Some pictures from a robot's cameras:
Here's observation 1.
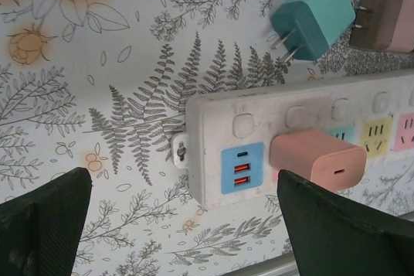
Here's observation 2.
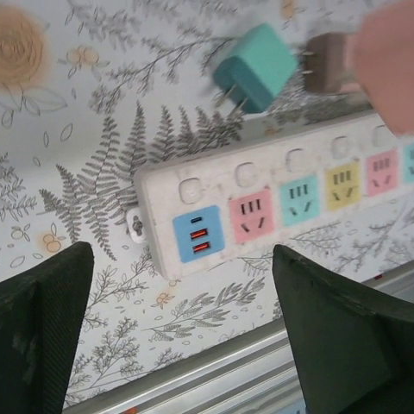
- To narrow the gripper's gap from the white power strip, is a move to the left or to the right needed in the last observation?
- right
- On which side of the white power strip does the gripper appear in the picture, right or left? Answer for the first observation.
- left
